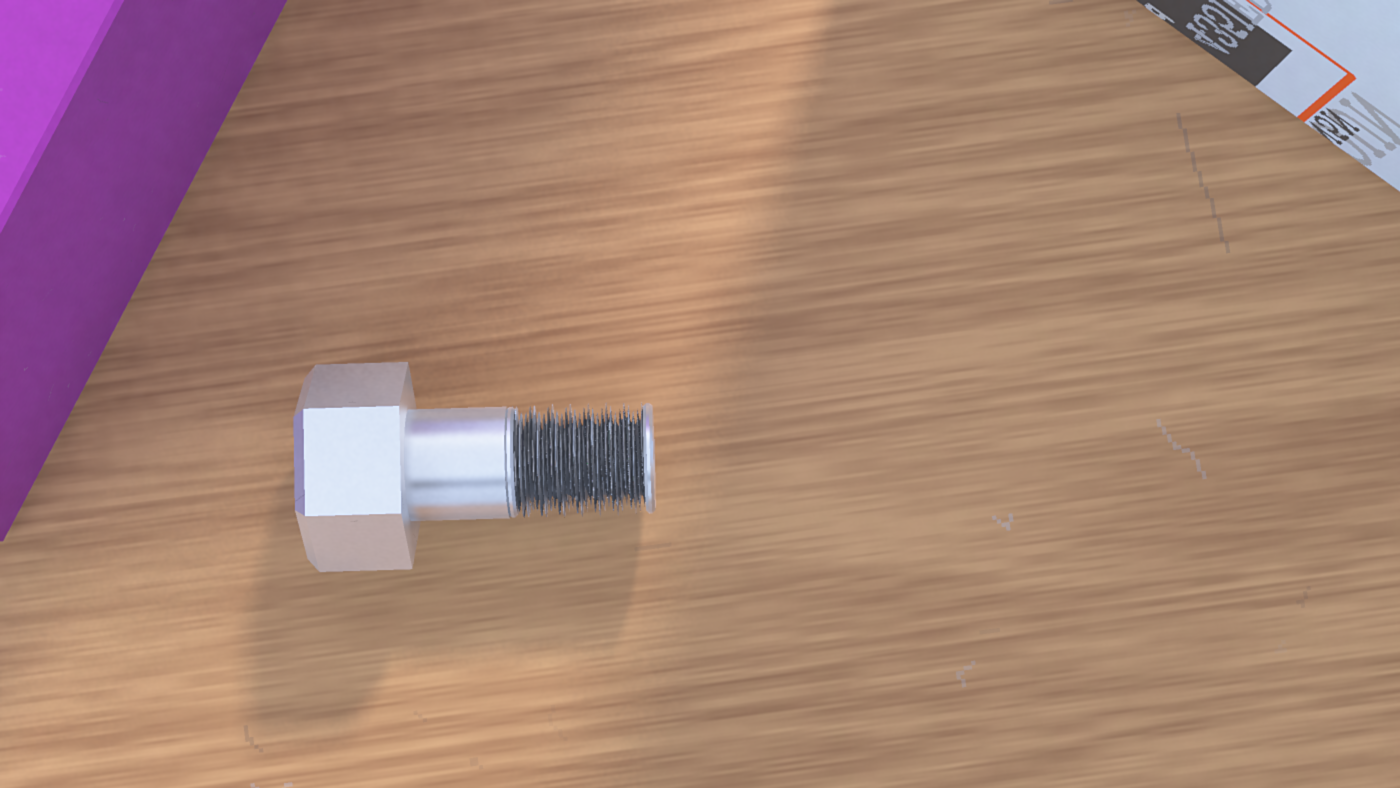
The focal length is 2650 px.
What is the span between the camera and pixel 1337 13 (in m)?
0.34

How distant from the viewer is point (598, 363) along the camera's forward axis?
38.2cm

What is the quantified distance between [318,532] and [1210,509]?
0.13 m

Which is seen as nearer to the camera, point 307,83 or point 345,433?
point 345,433

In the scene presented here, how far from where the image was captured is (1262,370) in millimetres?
382

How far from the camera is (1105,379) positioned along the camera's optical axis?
382 millimetres

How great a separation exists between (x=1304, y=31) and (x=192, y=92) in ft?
0.49

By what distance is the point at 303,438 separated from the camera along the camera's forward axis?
356 mm

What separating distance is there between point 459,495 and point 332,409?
0.83 inches

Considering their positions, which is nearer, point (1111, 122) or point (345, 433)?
point (345, 433)

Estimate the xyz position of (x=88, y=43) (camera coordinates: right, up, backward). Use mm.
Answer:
(-72, 41, -314)

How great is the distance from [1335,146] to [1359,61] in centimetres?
3.9

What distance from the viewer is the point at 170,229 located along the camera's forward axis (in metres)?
0.38

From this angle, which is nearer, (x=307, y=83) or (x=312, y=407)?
(x=312, y=407)

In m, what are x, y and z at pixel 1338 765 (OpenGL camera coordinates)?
(0.091, -0.053, -0.377)

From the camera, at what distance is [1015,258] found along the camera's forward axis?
383 millimetres

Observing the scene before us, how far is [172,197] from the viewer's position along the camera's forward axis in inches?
14.86
